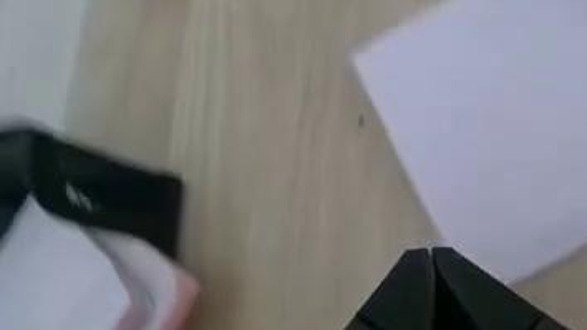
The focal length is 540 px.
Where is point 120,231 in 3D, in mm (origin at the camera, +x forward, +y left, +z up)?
(158, 47, -19)

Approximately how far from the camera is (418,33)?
0.15 m

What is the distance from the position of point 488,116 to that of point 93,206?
0.349 feet

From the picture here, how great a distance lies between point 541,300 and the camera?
117mm

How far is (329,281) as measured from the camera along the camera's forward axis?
0.14 m

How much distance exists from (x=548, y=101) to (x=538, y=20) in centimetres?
2.3

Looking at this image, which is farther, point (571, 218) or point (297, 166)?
point (297, 166)

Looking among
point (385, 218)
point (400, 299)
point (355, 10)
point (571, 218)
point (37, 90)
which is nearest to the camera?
point (400, 299)

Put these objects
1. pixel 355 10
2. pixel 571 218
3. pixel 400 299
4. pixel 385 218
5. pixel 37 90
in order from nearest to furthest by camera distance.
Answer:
pixel 400 299 → pixel 571 218 → pixel 385 218 → pixel 355 10 → pixel 37 90

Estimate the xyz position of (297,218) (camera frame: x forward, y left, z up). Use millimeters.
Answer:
(152, -2, -15)

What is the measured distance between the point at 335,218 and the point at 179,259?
5.1 cm

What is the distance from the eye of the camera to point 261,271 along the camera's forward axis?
15.3cm

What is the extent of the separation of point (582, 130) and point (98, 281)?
0.13 meters

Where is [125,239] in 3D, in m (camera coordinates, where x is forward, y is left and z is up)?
(0.158, 0.046, -0.021)

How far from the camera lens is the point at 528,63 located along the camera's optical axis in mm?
132

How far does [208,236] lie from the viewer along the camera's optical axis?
16.4 cm

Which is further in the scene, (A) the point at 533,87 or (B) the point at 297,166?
(B) the point at 297,166

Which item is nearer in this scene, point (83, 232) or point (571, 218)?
point (571, 218)

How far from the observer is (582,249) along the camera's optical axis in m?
0.12

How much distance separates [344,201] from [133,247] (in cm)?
6.0

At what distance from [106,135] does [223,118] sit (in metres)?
0.05

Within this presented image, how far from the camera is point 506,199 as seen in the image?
4.99 inches

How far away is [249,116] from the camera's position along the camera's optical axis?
0.551ft
